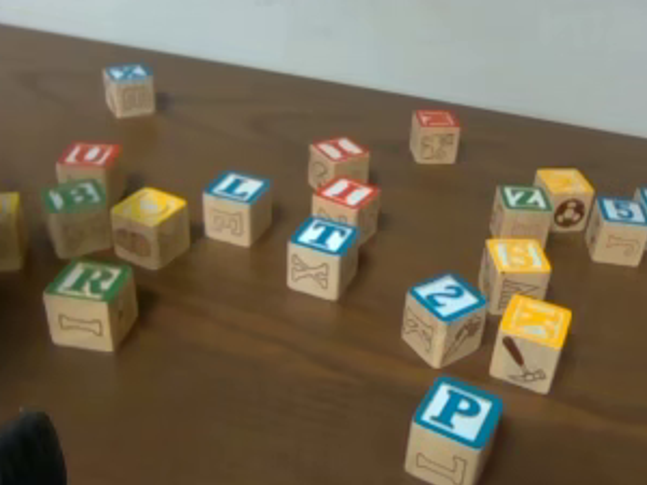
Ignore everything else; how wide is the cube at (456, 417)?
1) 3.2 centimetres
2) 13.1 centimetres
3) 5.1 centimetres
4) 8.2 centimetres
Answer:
1
